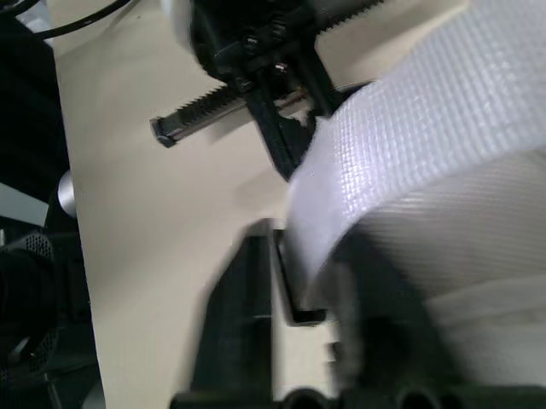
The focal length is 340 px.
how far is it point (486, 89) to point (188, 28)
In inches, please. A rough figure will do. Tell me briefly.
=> The actual distance between point (486, 89) and point (188, 28) is close to 4 inches.
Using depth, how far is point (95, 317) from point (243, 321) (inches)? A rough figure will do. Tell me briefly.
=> A string stretched from point (95, 317) to point (243, 321) would measure 6 inches.
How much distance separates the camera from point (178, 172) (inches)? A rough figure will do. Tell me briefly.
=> From the viewpoint of this photo, point (178, 172) is 8 inches away.
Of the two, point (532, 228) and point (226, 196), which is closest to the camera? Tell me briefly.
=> For point (532, 228) versus point (226, 196), closer to the camera is point (532, 228).
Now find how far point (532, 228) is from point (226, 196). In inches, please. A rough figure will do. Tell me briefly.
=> The vector from point (226, 196) to point (532, 228) has a length of 5 inches.
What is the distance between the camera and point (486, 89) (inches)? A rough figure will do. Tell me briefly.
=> Point (486, 89) appears at a camera distance of 3 inches.
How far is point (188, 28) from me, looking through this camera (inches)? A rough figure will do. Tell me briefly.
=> The estimated depth of point (188, 28) from the camera is 5 inches.
